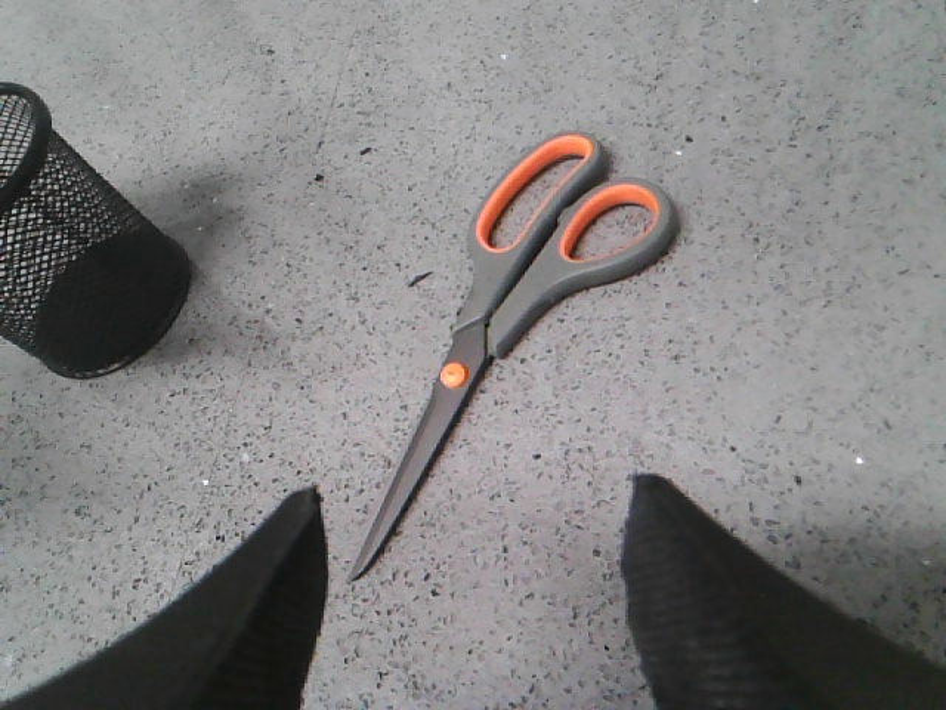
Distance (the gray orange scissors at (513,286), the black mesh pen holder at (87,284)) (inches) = 7
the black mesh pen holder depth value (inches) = 12
